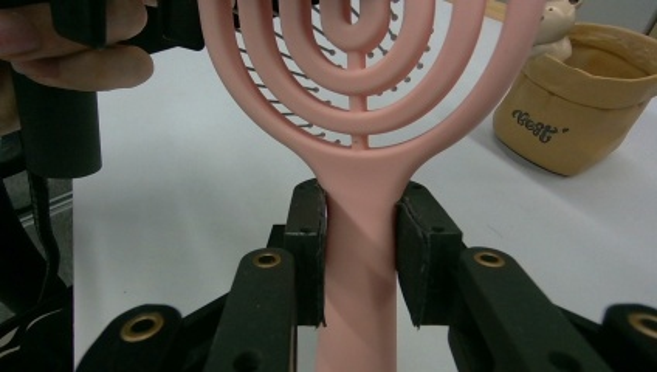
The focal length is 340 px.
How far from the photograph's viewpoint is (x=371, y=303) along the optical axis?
87mm

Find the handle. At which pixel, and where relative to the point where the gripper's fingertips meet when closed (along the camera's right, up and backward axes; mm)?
(360, 233), offset (0, -6, 24)

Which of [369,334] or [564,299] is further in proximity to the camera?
[564,299]

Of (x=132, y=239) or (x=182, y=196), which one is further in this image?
(x=182, y=196)

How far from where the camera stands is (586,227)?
0.686 ft

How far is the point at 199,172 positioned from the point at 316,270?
23.4 centimetres

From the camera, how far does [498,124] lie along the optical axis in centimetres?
26.0

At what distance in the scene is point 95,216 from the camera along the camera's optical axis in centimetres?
25.7

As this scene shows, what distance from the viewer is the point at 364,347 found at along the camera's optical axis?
0.086m

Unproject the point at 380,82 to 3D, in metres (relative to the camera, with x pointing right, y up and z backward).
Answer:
(0.012, 0.023, -0.075)

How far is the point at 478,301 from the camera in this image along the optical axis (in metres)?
0.061

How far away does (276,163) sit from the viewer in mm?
279

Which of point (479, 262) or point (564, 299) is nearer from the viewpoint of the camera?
point (479, 262)

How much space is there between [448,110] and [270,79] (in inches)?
10.56

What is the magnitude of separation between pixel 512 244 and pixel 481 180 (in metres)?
0.055

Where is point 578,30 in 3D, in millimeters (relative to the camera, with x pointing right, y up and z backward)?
(172, 106, -229)

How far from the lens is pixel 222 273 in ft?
0.699

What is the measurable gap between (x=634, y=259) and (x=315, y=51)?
0.224 metres
